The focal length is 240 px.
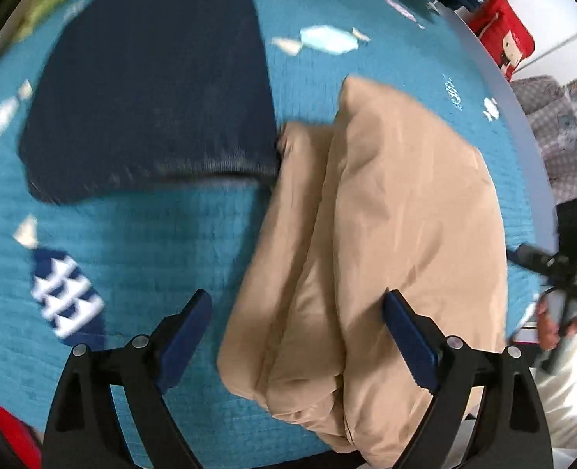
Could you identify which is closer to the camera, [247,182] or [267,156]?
[267,156]

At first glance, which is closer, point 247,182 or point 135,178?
point 135,178

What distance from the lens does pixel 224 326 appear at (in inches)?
6.52

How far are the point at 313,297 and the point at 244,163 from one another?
86mm

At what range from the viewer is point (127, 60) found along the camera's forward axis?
12.0 centimetres

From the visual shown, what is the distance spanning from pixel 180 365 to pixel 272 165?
0.12m

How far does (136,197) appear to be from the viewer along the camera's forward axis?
0.512ft

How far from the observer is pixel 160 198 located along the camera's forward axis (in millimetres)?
162

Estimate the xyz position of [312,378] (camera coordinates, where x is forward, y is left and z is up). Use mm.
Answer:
(111, -12, -78)

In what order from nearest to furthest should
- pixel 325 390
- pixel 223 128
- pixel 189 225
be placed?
pixel 325 390
pixel 223 128
pixel 189 225

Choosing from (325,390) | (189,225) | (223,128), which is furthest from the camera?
(189,225)

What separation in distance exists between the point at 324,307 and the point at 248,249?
0.08m

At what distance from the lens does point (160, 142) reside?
0.399ft

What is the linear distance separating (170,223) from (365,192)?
0.14 metres

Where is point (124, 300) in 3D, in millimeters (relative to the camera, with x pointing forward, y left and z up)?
(144, 124, -50)

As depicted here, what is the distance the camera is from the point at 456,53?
39.6 cm

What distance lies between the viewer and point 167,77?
0.422 feet

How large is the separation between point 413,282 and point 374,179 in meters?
0.07

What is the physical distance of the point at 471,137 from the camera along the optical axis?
316 millimetres

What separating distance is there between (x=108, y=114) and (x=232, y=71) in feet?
0.32

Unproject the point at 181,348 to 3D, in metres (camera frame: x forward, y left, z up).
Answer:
(0.077, 0.041, -0.043)

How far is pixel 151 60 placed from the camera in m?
0.13
